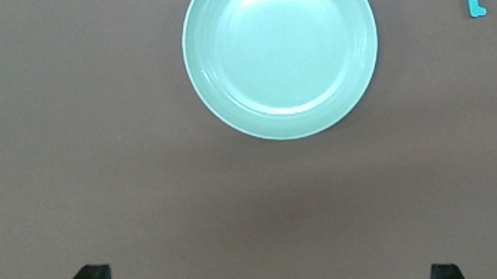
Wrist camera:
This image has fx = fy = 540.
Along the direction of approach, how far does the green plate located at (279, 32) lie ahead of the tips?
40.5 centimetres.
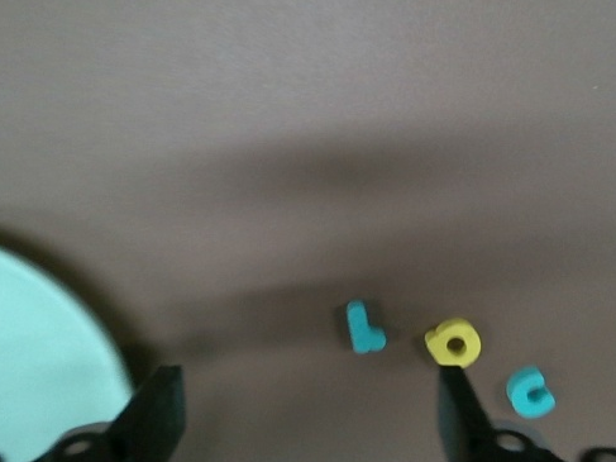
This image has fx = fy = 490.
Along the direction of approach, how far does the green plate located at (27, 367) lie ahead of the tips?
7.1 centimetres.
